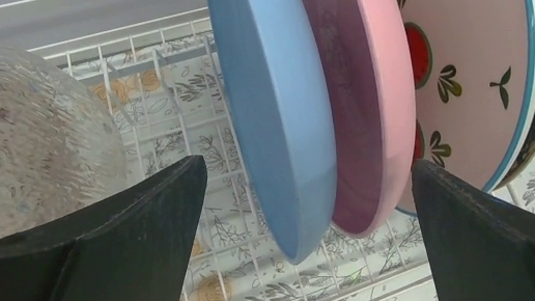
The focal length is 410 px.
Which way should the wrist camera pan, left or right, to bring the pink plate near (375,140) to the middle of the image?
Answer: right
If a hook dragged the rack near (155,70) horizontally until it reached the nearer side edge of the picture, would it move right or left?
Answer: left
If x were measured rightward from the left edge, which of the pink plate near (375,140) and the image centre would have the higher x, the centre or the object?
Answer: the object
